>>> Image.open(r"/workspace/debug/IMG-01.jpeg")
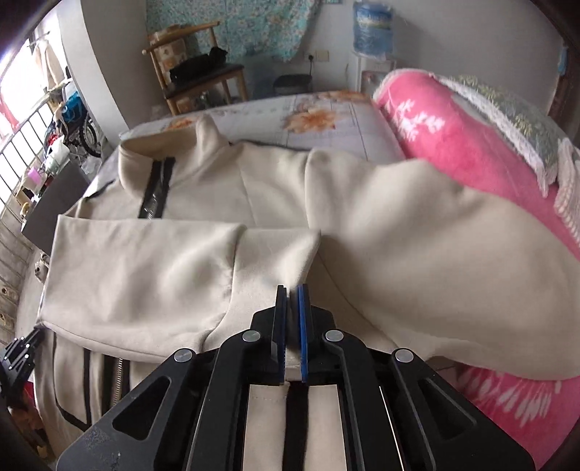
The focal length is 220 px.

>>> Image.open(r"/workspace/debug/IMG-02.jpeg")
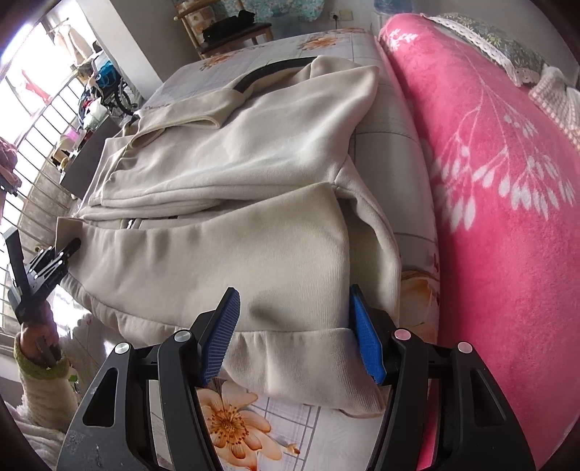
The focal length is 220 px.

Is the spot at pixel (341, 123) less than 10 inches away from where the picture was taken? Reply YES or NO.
YES
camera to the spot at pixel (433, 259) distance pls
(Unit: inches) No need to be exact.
approx. 5 inches
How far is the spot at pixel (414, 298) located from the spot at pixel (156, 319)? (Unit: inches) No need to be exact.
approx. 7 inches
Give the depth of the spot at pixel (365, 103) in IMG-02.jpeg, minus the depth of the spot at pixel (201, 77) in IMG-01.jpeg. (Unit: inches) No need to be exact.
-24 inches
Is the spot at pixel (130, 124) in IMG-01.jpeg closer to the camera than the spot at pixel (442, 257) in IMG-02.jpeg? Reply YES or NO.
NO
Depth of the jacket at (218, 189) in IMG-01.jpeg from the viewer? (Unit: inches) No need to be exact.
approx. 9 inches
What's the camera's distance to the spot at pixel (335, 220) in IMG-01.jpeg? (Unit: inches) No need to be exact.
approx. 7 inches
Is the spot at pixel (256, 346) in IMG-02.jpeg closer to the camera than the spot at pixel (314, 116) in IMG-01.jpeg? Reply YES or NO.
YES
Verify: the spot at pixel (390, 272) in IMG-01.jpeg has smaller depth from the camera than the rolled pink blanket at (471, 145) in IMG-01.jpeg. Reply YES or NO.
YES
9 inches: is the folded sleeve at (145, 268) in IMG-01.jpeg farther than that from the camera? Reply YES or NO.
NO
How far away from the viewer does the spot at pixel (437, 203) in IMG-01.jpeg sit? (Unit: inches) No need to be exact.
approx. 6 inches
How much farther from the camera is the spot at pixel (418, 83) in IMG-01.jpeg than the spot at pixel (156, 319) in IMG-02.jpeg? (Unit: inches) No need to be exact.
6 inches
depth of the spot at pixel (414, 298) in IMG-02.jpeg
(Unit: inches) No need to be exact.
approx. 4 inches
